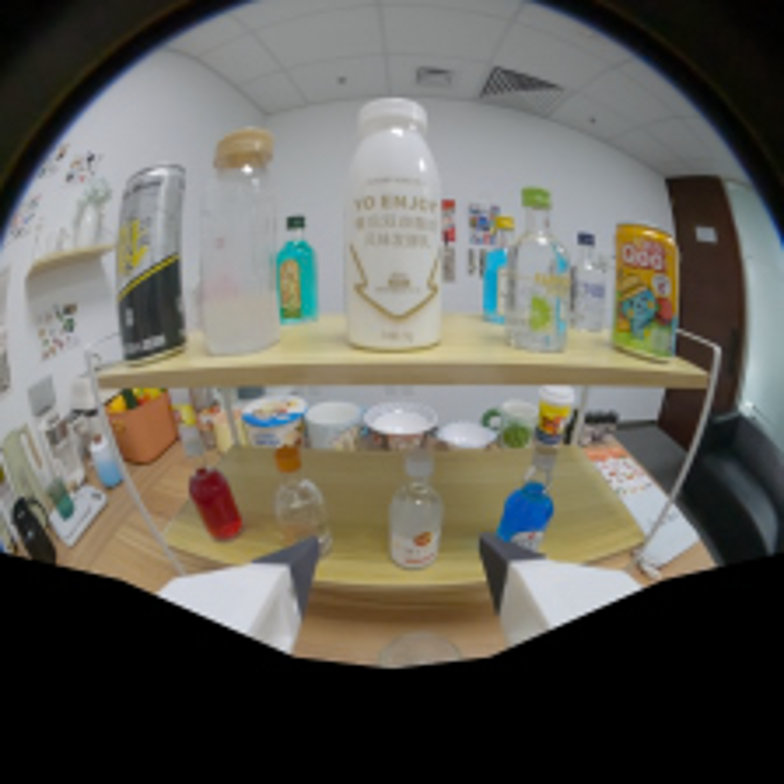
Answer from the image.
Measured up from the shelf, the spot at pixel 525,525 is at 0.04 m.
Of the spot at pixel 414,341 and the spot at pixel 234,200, the spot at pixel 234,200 is higher.
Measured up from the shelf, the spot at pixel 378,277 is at 0.21 m.
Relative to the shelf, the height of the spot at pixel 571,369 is 0.17 m.
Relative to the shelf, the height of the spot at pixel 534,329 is 0.18 m.
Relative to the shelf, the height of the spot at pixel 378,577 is 0.00 m.
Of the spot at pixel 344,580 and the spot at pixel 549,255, the spot at pixel 549,255 is higher.
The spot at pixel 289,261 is 0.23 m above the shelf.
